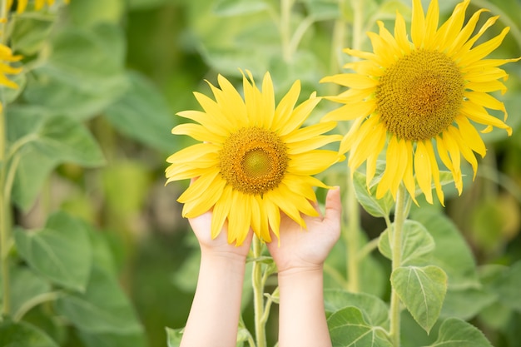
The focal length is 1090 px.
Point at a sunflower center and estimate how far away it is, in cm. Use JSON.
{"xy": [420, 95], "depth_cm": 101.5}
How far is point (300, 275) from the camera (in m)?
1.07
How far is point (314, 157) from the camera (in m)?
1.05
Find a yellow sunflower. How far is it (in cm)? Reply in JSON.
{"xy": [252, 158], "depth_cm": 103.2}
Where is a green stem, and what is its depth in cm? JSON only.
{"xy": [396, 260], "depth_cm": 111.1}
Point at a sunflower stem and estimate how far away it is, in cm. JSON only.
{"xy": [352, 239], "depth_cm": 140.8}
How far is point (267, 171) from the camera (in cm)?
103.8
